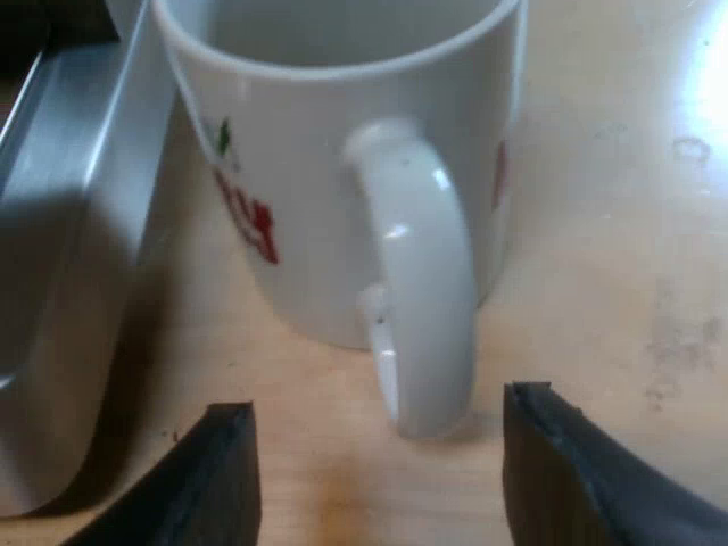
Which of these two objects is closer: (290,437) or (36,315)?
(36,315)

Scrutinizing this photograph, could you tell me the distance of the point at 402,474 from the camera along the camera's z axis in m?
0.18

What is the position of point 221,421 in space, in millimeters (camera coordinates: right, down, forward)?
(-24, 22, 111)

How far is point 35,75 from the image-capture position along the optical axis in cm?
20.0

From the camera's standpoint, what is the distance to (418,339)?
5.03 inches

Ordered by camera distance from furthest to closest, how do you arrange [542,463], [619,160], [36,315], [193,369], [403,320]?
[619,160] > [193,369] > [36,315] > [403,320] > [542,463]

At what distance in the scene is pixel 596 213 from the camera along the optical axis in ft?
0.75

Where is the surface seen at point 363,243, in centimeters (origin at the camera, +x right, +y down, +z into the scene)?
(-0.3, -1.0, 16.2)

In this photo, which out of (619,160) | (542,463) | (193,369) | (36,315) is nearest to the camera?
(542,463)

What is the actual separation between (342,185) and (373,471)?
76 millimetres

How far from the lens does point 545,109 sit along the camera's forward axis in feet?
0.87

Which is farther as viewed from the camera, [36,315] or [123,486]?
[123,486]

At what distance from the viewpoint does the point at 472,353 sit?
0.438 ft

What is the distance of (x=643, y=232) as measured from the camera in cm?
22.3

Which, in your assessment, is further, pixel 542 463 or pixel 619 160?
pixel 619 160

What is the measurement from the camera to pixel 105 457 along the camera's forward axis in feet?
0.61

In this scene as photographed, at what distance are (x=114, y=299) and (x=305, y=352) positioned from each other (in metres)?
0.05

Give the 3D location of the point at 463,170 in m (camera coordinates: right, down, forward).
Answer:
(0.020, -0.026, 0.155)

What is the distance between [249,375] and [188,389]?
0.02m

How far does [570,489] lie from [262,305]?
139 millimetres

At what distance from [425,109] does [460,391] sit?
56 millimetres

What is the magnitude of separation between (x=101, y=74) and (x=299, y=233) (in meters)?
0.09

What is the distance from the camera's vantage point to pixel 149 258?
0.750 ft
